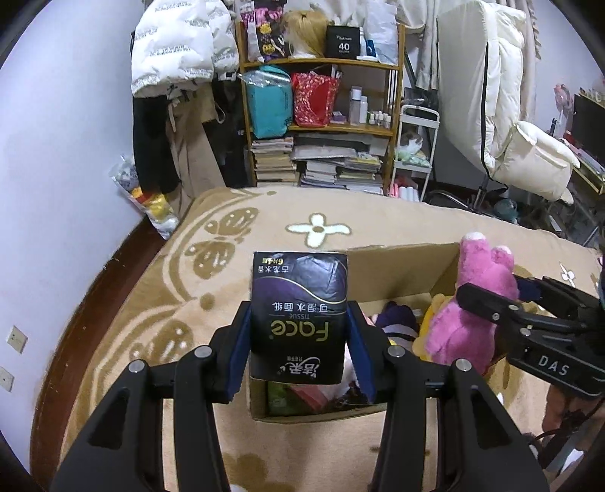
**What's the camera's distance to the beige flowered blanket seen at (x=321, y=212) in inches?**
18.4 inches

**Is the white cart seen at (x=416, y=151) or the open cardboard box seen at (x=401, y=265) the nearer one?**
The open cardboard box

**Depth order question: does the wooden shelf seen at (x=325, y=125) come after the purple toy seen at (x=399, y=318) going away from the camera? Write 1 for yes and 0 for no.**
1

**Looking at this photo, what's the depth of the dark tissue pack seen at (x=299, y=303) in inches?**
4.1 inches

**Guess how far the spot at pixel (x=416, y=84) is from the lens. (Unit: inches)**
34.3 inches

**whether the spot at pixel (x=264, y=404) is farther from the viewer than the spot at pixel (x=411, y=219)
Write 1 for yes and 0 for no.**
0

**Let me know whether the spot at pixel (x=319, y=295) is farther from the camera than 5.8 inches. Write 1 for yes and 0 for no.**
0

